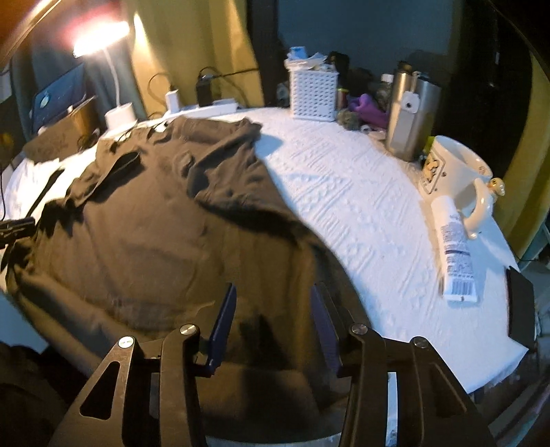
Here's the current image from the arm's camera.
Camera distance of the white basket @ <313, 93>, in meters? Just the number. 0.356
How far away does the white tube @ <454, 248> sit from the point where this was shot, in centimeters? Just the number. 15.2
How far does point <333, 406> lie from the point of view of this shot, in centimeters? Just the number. 9.6
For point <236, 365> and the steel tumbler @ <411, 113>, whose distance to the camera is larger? steel tumbler @ <411, 113>
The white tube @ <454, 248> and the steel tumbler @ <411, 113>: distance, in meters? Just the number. 0.203
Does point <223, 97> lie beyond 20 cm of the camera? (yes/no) yes
